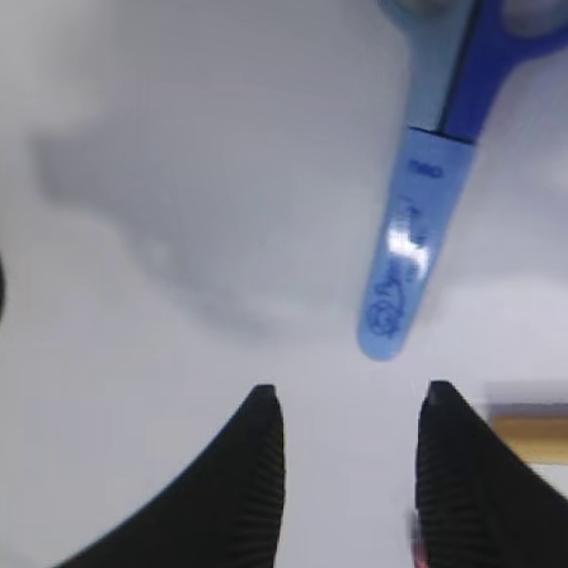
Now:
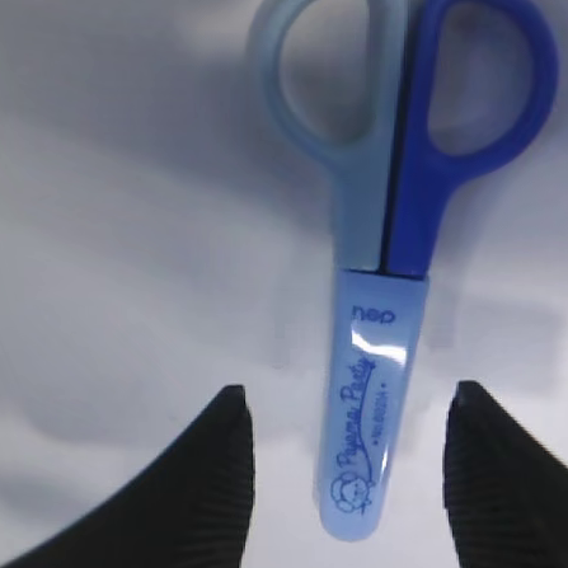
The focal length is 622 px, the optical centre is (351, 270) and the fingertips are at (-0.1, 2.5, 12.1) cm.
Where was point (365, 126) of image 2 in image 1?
[448, 4]
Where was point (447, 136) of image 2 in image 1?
[519, 20]
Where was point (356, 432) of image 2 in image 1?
[395, 269]
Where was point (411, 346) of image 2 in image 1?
[453, 202]
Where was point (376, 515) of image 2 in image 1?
[401, 342]
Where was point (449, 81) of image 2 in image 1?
out of view
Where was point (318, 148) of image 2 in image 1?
[407, 21]
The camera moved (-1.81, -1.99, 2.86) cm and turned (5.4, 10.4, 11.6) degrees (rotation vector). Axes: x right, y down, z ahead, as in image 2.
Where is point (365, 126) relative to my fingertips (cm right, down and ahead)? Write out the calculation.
Same point in image 1: (448, 4)
Lens distortion: small
Without the rotation = (448, 4) rotated by (-5.4, -10.4, -11.6) degrees = (286, 69)
Shift in x = 286 − 365 = -79 px
Pixels from centre = 286 − 351 = -65 px
Depth = (focal length × move right − pixels from centre × move ahead) / shift = (622 × (-1.81) − (-65) × 2.86) / (-79) = (-1125.82 − (-185.9)) / (-79) = -939.92 / (-79) = 11.9 cm
Right of the camera = (x − centre x) × depth / focal length = (365 − 351) × 11.9 / 622 = 0.3 cm
Down from the camera = (y − centre y) × depth / focal length = (126 − 270) × 11.9 / 622 = -2.8 cm
From the fingertips = (right, down, depth) − fingertips = (0.3, -2.8, 11.9) − (-0.1, 2.5, 12.1) = (0.4, -5.3, -0.2) cm
Is that point where the fingertips would close? no
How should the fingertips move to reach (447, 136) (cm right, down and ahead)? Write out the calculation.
Same point in image 1: (519, 20)
Lens distortion: small
Without the rotation = (519, 20) rotated by (-5.4, -10.4, -11.6) degrees = (355, 75)
Shift in x = 355 − 447 = -92 px
Pixels from centre = 355 − 351 = 4 px
Depth = (focal length × move right − pixels from centre × move ahead) / shift = (622 × (-1.81) − 4 × 2.86) / (-92) = (-1125.82 − 11.44) / (-92) = -1137.26 / (-92) = 12.4 cm
Right of the camera = (x − centre x) × depth / focal length = (447 − 351) × 12.4 / 622 = 1.9 cm
Down from the camera = (y − centre y) × depth / focal length = (136 − 270) × 12.4 / 622 = -2.7 cm
From the fingertips = (right, down, depth) − fingertips = (1.9, -2.7, 12.4) − (-0.1, 2.5, 12.1) = (2.0, -5.2, 0.3) cm
Is that point where the fingertips would close? no
